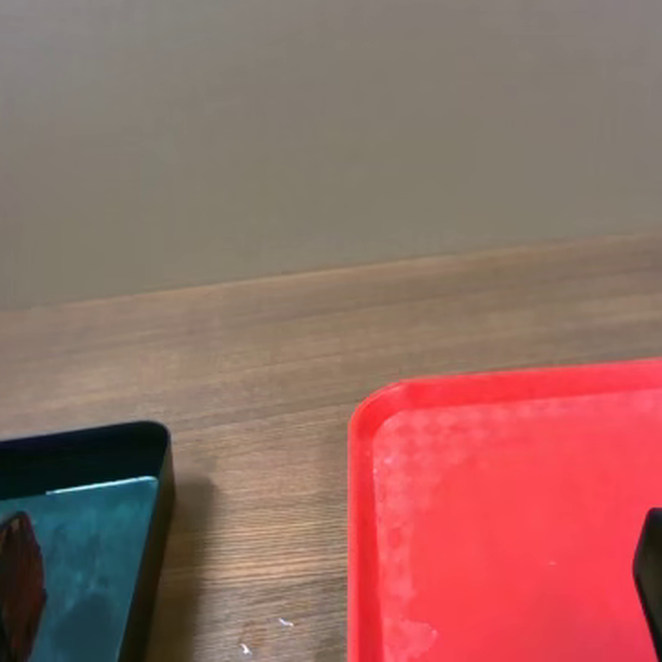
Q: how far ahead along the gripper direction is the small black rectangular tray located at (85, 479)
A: It's 21.6 cm.
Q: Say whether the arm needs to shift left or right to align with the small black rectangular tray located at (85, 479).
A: Pretty sure it's left.
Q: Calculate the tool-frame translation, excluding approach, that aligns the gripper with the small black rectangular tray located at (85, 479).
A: Move 15.7 cm to the left and 16.8 cm down.
